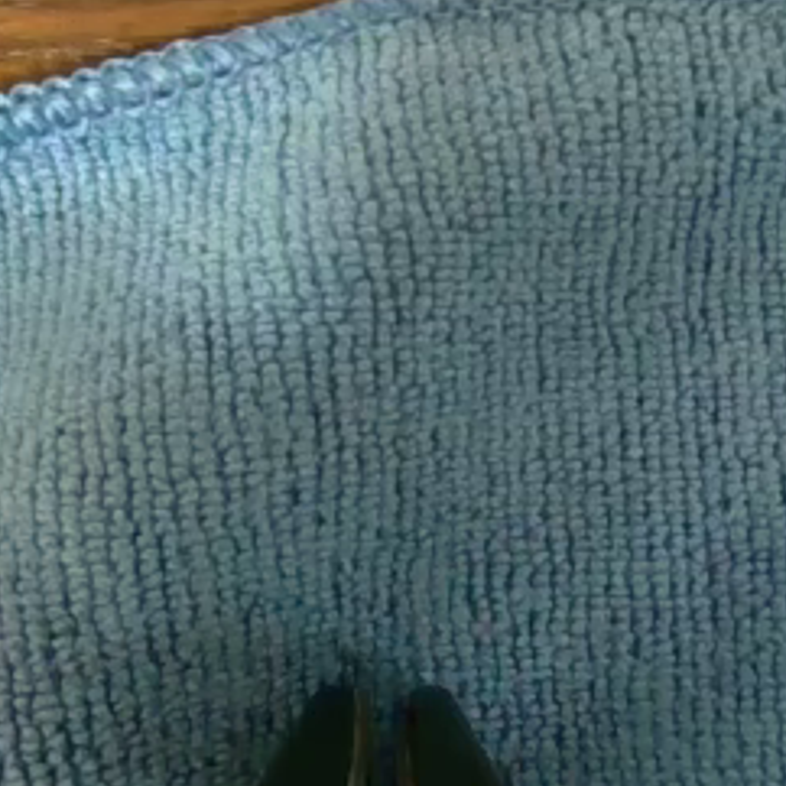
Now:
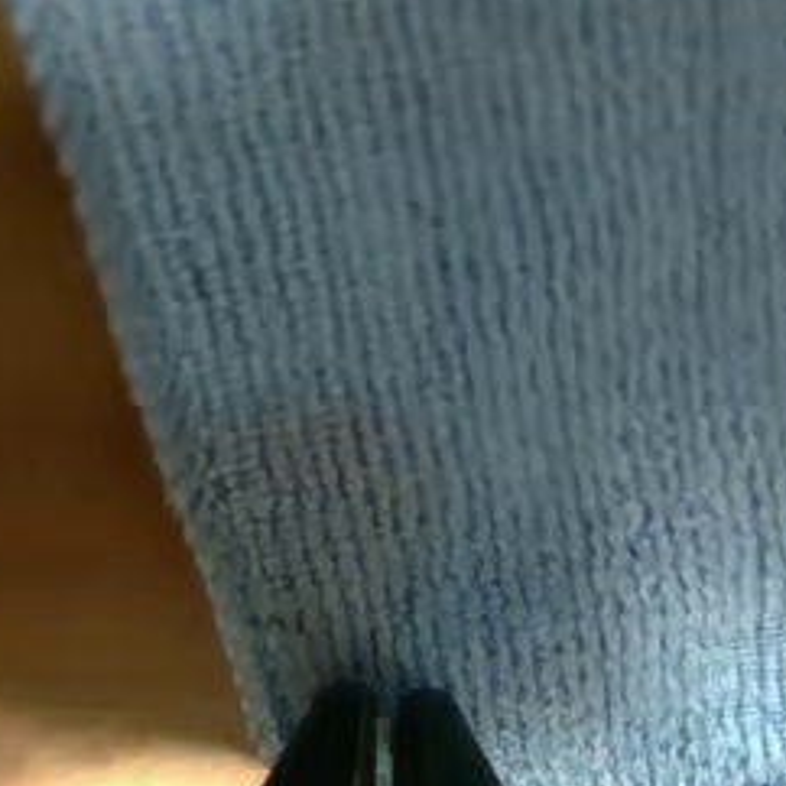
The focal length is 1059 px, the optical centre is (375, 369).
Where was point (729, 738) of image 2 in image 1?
out of view
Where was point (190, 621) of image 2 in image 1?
out of view
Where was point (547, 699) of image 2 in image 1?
out of view
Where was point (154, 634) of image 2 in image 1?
out of view
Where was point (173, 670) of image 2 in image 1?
out of view
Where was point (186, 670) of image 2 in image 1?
out of view
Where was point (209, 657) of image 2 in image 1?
out of view
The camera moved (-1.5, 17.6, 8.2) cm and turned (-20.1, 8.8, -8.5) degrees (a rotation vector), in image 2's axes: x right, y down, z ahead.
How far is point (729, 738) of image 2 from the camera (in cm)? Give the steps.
Match in image 1: out of view, so can't triangulate
Depth ≈ 9.8 cm
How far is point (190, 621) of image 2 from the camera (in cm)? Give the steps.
Match in image 1: out of view, so can't triangulate
Depth ≈ 8.9 cm
